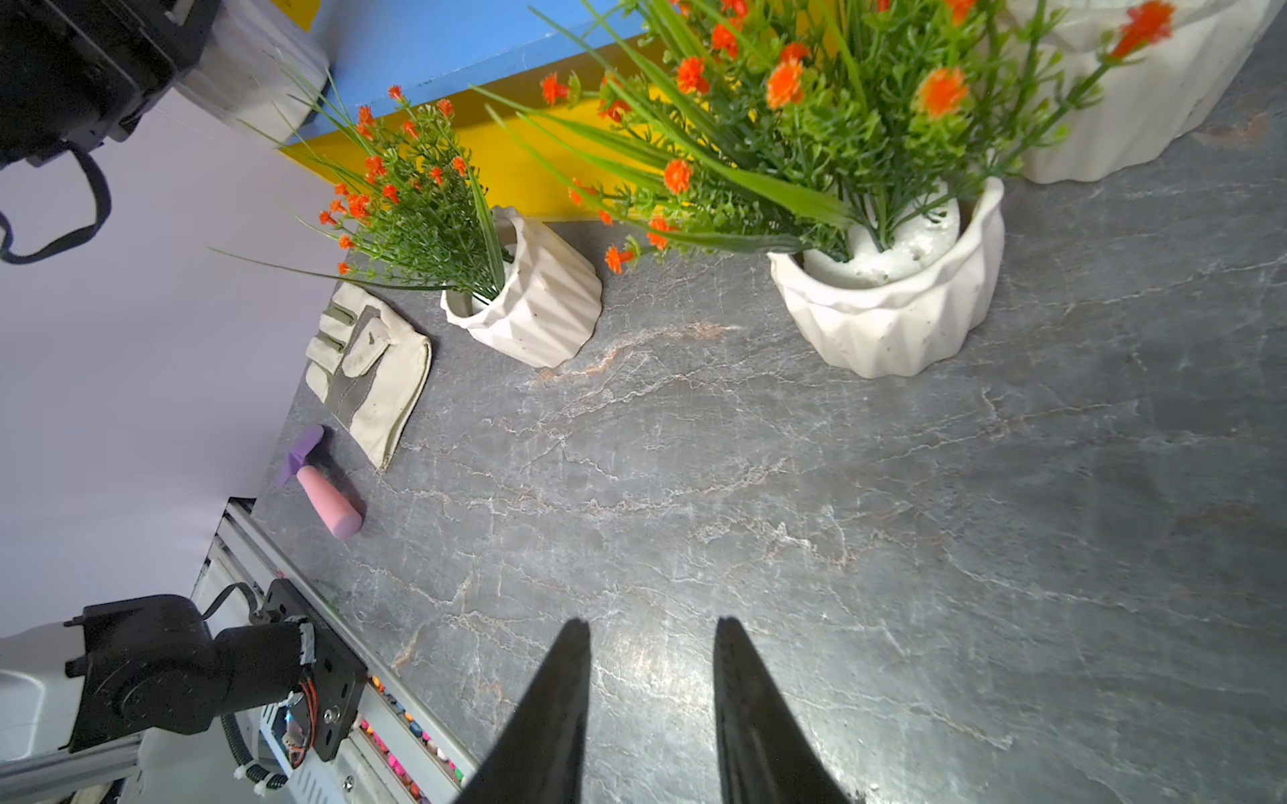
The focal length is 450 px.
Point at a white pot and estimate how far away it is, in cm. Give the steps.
Pixel: (543, 313)
Endpoints: (496, 348), (562, 240)
Size in pixels = sqrt((562 - 496)**2 + (348 - 240)**2) = 127 px
True size ~ 8.3 cm
Distance from the camera = focal length * true size / size in pixels = 450 * 8.3 / 127 = 29.4 cm
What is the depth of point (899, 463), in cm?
21.7
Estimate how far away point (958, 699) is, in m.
0.18
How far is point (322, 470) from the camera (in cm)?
49.2
